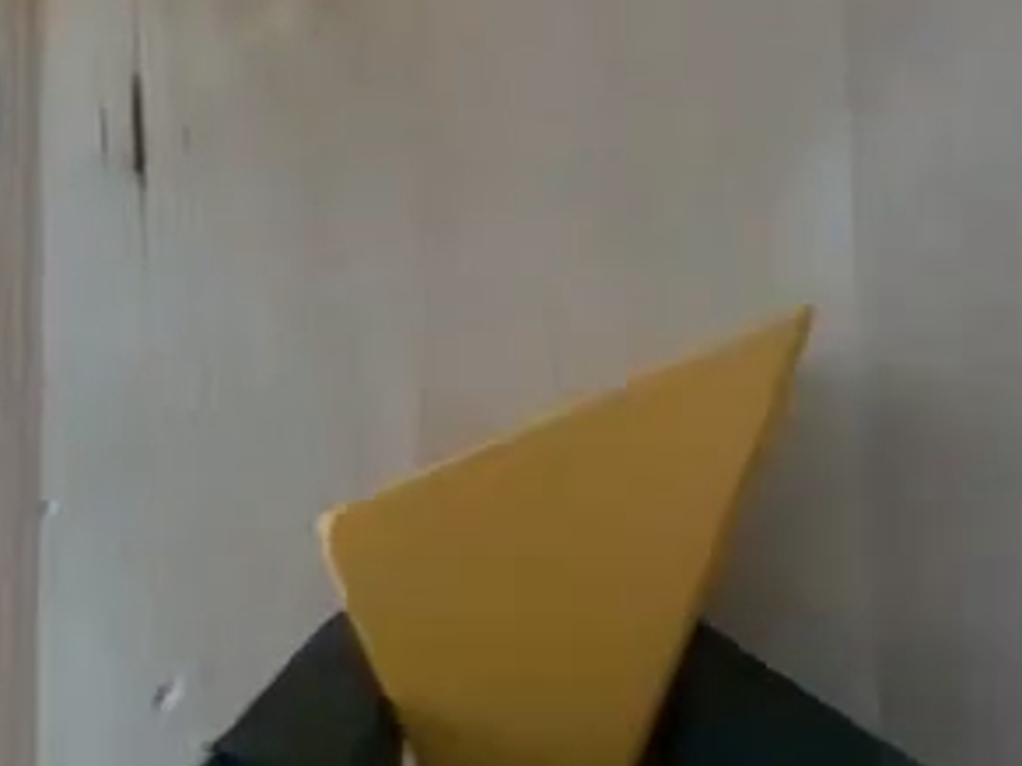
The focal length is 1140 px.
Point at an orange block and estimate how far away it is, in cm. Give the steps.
Position in the image: (523, 564)
Opposite edges: (328, 517), (678, 660)
Apparent size = √((678 - 328)² + (660 - 517)²) = 378 px
Real size ≈ 2.8 cm
Distance = focal length × real size / apparent size = 1140 × 2.8 / 378 = 8.4 cm
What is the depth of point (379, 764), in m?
0.08
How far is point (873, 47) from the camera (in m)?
0.11
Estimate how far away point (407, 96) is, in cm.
12.2
